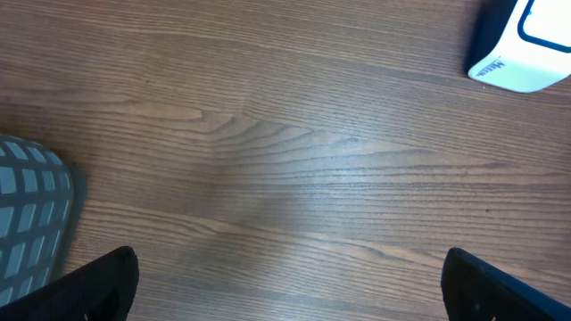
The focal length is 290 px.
**Question:** What's the z-distance of the spot at pixel (126, 103) from the camera?
Options: 6.1 inches | 13.3 inches | 2.8 inches | 1.3 inches
**Answer:** 13.3 inches

**Question:** How far does the spot at pixel (270, 64) lie from the point of view of this shot?
Options: 8.5 inches | 13.7 inches
**Answer:** 13.7 inches

**Question:** Give the depth of the spot at pixel (390, 138) relative to the camera.
Options: 27.3 inches | 13.8 inches
**Answer:** 13.8 inches

